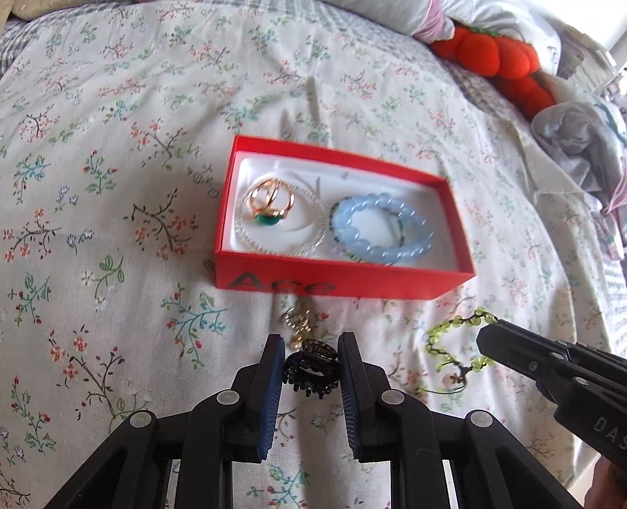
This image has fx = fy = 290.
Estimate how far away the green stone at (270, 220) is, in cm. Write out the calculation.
Physical size ≈ 1.5 cm
Opposite edges: (255, 219), (279, 221)
Size in pixels = √((279 − 255)² + (221 − 219)²) = 24 px
Distance from the camera = focal length × physical size / size in pixels = 290 × 1.5 / 24 = 18.1 cm
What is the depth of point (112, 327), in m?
0.15
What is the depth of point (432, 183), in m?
0.23
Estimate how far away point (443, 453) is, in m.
0.06
